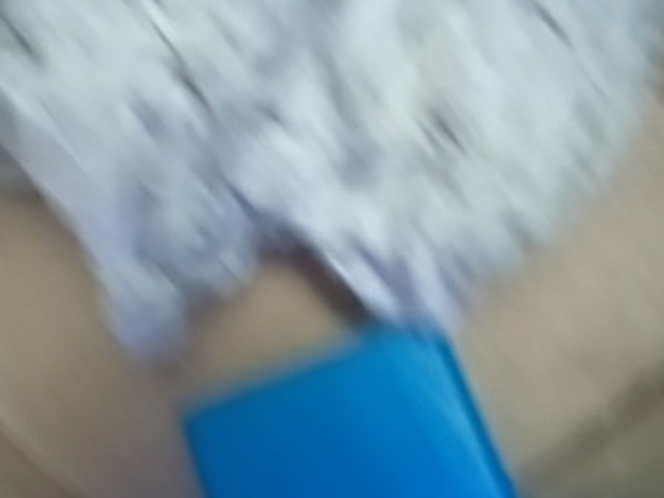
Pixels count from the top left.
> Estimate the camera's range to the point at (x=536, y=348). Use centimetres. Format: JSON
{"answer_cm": 8.6}
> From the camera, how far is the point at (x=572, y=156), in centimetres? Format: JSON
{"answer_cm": 6.8}
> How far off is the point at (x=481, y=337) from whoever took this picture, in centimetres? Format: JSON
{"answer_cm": 8.5}
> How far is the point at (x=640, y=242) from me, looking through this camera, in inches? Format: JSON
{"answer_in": 3.4}
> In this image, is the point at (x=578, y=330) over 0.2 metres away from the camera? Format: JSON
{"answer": false}
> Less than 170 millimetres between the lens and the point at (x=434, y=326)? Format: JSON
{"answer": true}
